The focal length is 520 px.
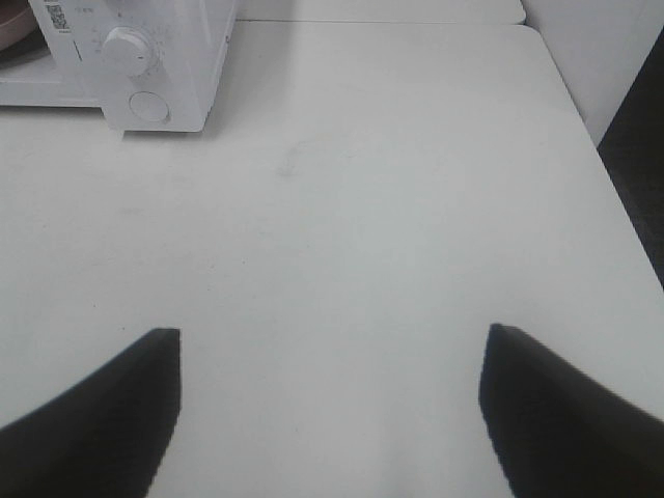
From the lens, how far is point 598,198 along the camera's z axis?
48.5cm

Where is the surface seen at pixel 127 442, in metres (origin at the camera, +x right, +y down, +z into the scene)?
(-0.036, 0.037, 0.091)

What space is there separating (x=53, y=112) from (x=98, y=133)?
62mm

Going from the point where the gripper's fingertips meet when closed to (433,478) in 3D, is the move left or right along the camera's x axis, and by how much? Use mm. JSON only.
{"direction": "right", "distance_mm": 63}

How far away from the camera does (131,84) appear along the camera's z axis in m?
0.471

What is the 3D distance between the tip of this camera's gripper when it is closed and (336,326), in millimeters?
275

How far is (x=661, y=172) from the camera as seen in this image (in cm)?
150.3

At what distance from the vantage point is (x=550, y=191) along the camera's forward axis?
19.27 inches

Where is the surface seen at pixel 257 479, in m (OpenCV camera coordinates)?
(-0.046, 0.155, 0.325)

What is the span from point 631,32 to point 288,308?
0.409m

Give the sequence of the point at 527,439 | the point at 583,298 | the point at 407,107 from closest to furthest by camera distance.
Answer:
1. the point at 527,439
2. the point at 583,298
3. the point at 407,107

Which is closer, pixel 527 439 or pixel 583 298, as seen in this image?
pixel 527 439

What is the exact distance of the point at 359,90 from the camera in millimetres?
587

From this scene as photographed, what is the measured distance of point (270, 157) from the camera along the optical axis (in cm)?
51.4

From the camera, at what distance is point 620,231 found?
460mm

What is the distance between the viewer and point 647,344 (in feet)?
1.270

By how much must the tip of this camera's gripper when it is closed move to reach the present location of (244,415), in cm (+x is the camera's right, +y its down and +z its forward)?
(-5.9, 9.3, 23.0)

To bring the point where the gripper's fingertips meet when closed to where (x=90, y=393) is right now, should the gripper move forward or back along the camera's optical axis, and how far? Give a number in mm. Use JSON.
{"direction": "back", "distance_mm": 34}

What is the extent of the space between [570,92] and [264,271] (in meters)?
0.418

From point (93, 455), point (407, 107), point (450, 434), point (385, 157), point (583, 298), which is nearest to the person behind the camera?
point (93, 455)

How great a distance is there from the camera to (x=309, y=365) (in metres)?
0.373

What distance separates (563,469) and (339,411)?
0.280 metres

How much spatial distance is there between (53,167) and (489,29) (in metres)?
0.541

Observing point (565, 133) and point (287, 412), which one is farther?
point (565, 133)

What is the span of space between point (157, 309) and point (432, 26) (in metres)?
0.504

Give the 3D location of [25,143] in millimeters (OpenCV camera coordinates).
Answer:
(-306, -86, 523)

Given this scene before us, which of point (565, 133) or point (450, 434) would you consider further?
point (565, 133)
